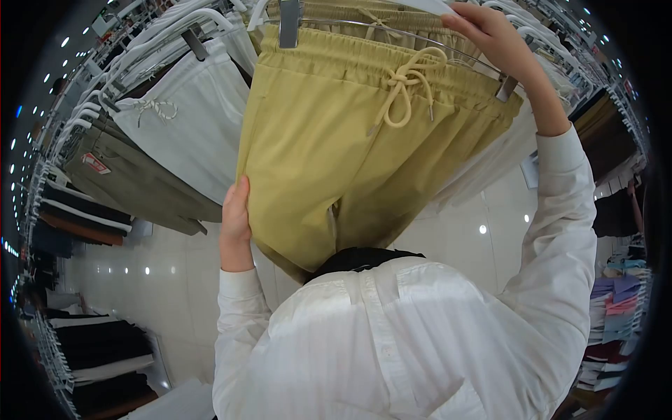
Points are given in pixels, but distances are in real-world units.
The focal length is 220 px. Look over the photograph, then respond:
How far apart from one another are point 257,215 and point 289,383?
0.21m

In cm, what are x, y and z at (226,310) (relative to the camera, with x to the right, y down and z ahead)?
(-18.5, 15.9, 31.5)

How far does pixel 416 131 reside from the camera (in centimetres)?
25.9

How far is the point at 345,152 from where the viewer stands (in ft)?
0.85

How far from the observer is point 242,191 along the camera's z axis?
259mm

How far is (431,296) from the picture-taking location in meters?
0.20

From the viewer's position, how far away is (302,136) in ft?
0.75

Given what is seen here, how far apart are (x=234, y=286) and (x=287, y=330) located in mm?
151

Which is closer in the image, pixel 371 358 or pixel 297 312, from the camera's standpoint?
pixel 371 358

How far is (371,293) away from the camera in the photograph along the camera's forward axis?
0.805ft

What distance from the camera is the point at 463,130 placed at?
9.44 inches

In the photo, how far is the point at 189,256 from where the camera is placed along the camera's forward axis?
1459mm

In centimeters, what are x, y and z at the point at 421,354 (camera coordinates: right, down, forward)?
(7.9, 12.2, 15.2)

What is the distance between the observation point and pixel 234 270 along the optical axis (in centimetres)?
32.0

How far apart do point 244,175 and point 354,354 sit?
24.2 cm

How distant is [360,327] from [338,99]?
240 mm

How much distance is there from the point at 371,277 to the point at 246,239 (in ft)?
0.66

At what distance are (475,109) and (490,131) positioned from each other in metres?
0.05

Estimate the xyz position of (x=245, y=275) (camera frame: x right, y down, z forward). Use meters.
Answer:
(-0.147, 0.097, 0.333)
